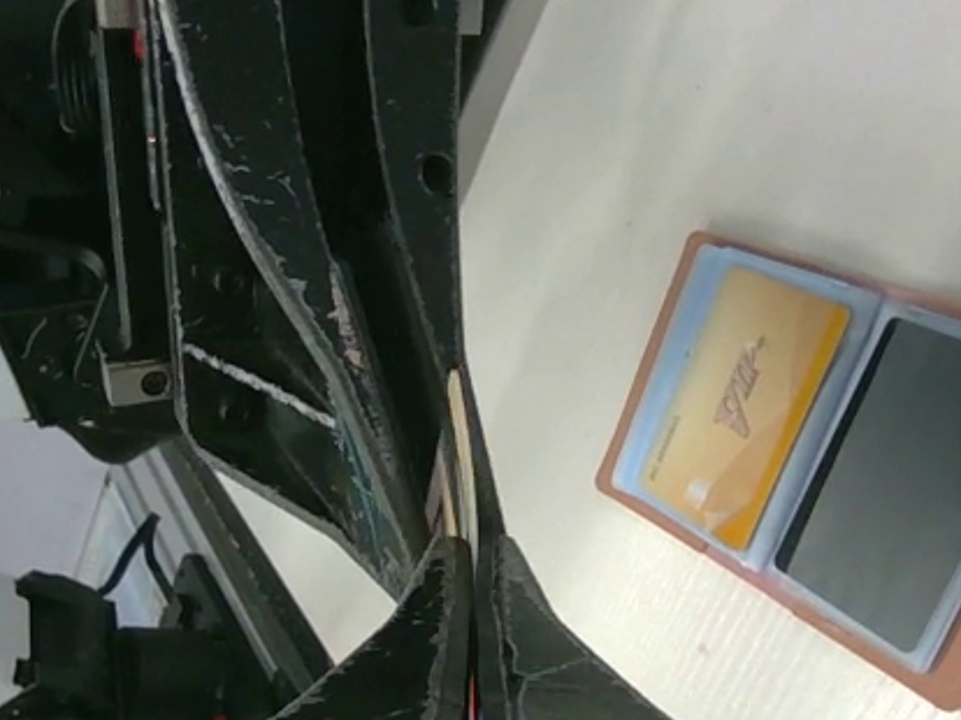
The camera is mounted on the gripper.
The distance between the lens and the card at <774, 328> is 33.4 cm.
